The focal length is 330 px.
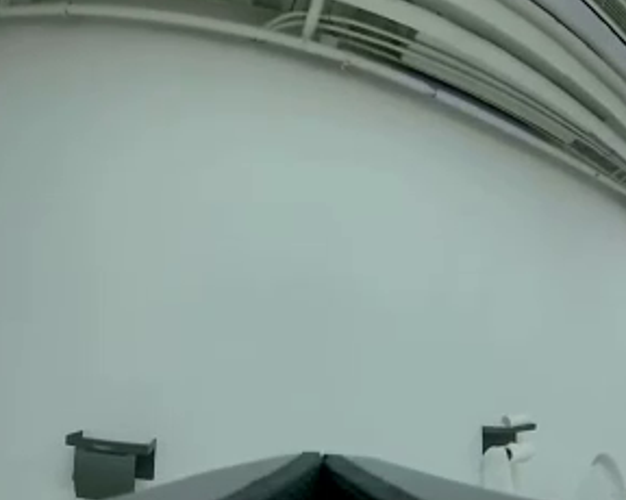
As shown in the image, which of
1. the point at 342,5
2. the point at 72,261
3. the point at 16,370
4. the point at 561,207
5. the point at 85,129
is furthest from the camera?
the point at 561,207

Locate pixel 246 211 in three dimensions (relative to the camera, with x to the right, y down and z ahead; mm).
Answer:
(-191, -112, 941)

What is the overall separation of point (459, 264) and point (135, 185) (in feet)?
3.560

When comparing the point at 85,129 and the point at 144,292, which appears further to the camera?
the point at 85,129

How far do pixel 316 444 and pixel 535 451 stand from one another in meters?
0.861

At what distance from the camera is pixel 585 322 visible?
125.3cm

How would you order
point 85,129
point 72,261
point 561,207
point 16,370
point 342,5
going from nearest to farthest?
point 16,370 < point 72,261 < point 85,129 < point 342,5 < point 561,207

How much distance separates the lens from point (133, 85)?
101.8cm

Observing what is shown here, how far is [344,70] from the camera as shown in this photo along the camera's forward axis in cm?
137.0

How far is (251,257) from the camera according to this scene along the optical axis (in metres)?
0.885

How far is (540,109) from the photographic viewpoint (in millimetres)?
1501

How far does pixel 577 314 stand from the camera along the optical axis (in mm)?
1251

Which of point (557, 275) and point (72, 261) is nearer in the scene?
point (72, 261)

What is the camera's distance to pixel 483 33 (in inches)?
47.08

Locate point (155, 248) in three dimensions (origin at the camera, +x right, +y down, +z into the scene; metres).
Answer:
(-0.414, -0.011, 0.815)

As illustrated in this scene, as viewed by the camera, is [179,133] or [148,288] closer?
[148,288]

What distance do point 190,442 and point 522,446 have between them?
0.967 m

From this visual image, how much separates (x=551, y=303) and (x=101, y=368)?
1.635 meters

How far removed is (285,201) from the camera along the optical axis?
0.995 metres

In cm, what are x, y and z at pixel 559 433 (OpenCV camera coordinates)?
(98.0, 69.0, 96.3)

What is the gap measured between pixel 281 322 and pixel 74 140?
2.775 feet

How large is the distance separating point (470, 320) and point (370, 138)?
2.518 feet

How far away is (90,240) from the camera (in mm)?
771
